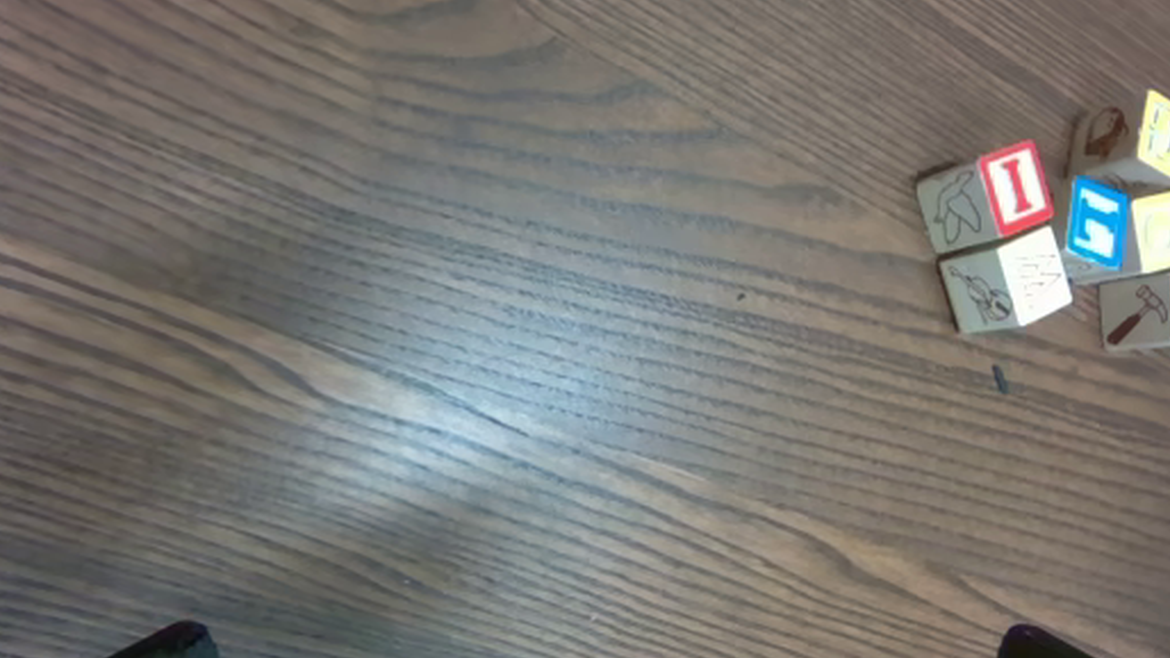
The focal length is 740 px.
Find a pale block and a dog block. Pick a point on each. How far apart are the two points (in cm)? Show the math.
Pale block: pixel (1132, 140), depth ≈ 29.2 cm
Dog block: pixel (982, 199), depth ≈ 26.6 cm
Offset in the image plane ≈ 8.1 cm
Depth offset = 29.2 − 26.6 = 2.6 cm
Total distance = √(offset in the image plane² + depth offset²) = √(8.1² + 2.6²) = 8.5 cm
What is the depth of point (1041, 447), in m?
0.312
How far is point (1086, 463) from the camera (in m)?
0.321
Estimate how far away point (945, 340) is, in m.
0.294
